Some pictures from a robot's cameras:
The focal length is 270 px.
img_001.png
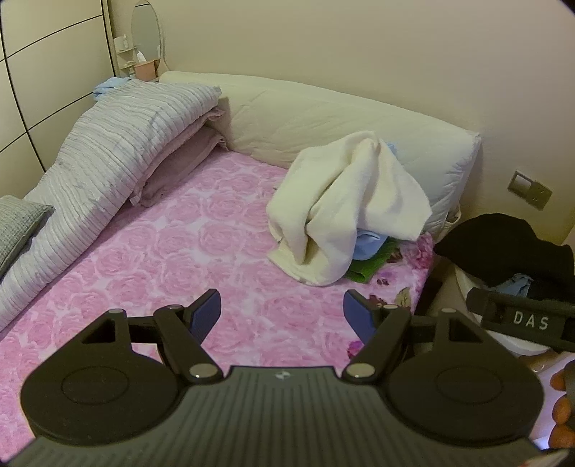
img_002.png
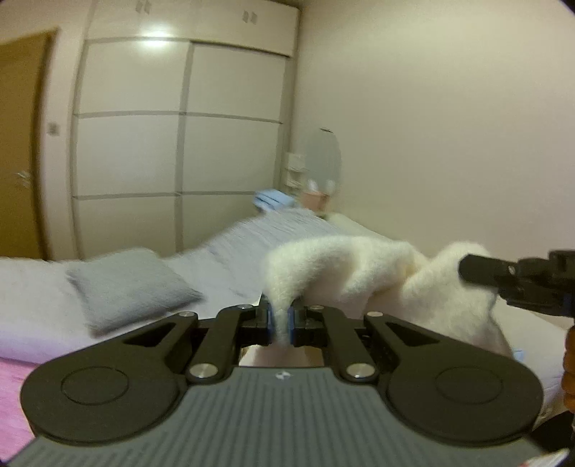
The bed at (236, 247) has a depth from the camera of 1.137 m.
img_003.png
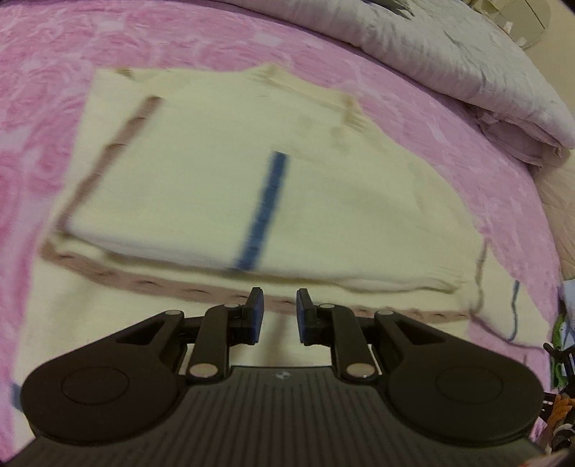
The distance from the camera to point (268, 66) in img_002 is 1.852 m.
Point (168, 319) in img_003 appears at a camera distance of 0.088 m.
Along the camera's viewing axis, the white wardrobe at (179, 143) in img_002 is 1.795 m out.
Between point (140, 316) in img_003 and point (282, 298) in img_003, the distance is 0.107 m.
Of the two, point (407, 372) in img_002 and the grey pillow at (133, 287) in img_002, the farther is the grey pillow at (133, 287) in img_002.
